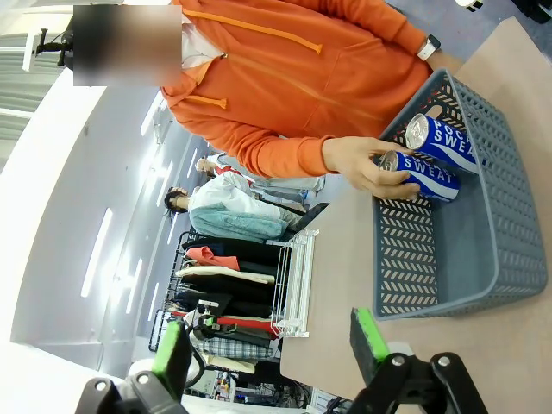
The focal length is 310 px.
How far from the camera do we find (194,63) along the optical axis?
0.570m

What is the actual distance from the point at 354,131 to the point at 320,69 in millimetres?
162

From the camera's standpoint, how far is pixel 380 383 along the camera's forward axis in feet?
0.279

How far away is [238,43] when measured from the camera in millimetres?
541

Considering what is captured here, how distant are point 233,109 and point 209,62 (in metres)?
0.114

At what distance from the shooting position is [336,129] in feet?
2.156

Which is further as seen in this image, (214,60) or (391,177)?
(214,60)

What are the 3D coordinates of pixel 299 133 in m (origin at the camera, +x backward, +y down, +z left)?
(-0.671, -0.183, -0.062)

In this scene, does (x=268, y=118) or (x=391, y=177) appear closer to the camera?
(x=391, y=177)

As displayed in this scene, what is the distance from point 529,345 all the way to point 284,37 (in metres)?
0.628

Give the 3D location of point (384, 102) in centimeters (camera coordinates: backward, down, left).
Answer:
(-59.2, -23.6, -23.2)

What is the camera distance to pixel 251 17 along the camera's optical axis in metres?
0.516

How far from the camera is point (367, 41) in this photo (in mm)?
531

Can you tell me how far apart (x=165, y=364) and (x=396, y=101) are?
2.116ft

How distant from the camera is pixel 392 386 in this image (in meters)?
0.082

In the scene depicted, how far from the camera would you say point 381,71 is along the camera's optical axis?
55.7 centimetres
